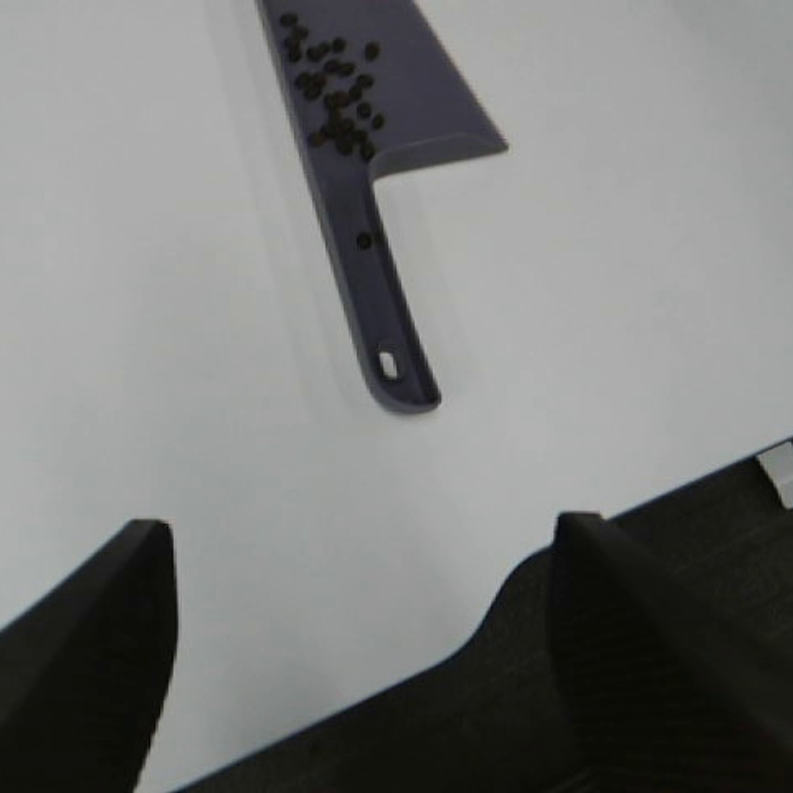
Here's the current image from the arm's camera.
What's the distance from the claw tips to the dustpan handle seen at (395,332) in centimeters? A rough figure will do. 25 cm
